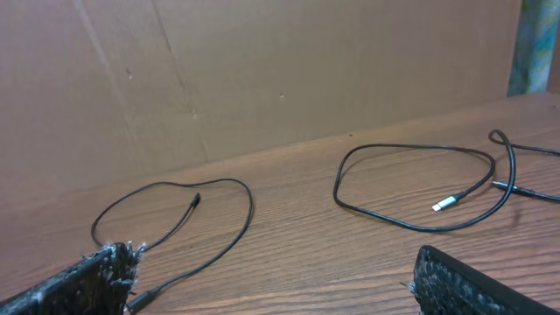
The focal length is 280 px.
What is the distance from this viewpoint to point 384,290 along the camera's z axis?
27.4 centimetres

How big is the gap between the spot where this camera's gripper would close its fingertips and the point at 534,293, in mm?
275

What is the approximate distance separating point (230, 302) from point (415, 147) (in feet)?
1.290

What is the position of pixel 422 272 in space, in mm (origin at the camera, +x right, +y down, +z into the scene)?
(47, 38, 92)

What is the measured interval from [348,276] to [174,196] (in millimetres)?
371

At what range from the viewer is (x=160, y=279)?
1.163 ft

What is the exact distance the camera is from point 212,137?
2.068 feet

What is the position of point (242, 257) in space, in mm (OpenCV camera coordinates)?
(-43, 128, 356)

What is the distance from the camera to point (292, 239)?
366 mm

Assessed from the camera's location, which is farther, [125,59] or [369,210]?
[125,59]

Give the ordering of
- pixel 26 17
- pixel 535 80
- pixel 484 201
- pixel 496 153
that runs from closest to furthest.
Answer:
1. pixel 484 201
2. pixel 496 153
3. pixel 26 17
4. pixel 535 80

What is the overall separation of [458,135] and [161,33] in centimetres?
58.4

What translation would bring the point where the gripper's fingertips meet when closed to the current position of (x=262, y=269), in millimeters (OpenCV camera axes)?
(-17, 98, 238)

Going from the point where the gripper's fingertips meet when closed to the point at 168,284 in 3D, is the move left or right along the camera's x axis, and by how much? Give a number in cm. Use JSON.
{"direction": "left", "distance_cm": 13.3}

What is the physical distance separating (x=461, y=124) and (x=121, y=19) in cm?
67.7

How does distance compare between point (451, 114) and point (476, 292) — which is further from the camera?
point (451, 114)

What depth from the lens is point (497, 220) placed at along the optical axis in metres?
0.316

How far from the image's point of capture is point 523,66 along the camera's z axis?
1.894ft

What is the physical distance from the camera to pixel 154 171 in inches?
26.07

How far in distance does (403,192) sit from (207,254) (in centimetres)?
28.2

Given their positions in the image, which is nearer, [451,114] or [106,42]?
[106,42]

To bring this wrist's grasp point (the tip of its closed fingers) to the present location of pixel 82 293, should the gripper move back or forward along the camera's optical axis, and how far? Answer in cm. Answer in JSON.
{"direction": "back", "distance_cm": 2.4}

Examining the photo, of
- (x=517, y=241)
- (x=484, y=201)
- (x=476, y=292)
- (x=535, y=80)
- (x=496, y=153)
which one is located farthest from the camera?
(x=535, y=80)

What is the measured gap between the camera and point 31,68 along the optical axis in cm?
56.7

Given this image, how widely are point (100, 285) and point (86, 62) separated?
2.070ft

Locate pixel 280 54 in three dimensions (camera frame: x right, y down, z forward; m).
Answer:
(0.006, -0.201, 0.561)

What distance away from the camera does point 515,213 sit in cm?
31.9
